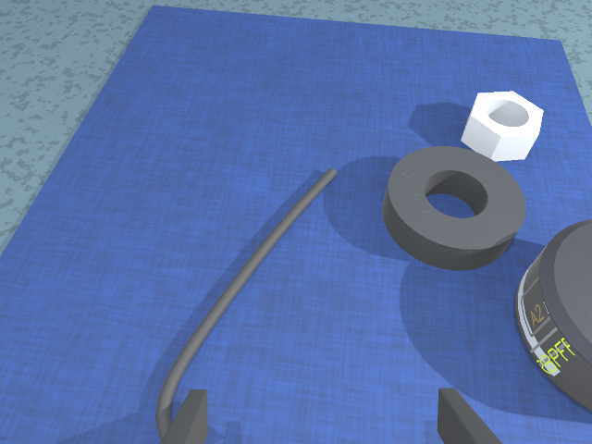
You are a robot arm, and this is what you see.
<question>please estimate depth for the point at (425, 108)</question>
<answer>31.0 cm</answer>
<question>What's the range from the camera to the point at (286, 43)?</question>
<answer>35.3 cm</answer>
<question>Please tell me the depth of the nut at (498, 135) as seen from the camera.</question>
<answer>26.7 cm</answer>
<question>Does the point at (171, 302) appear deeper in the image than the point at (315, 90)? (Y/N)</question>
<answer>N</answer>
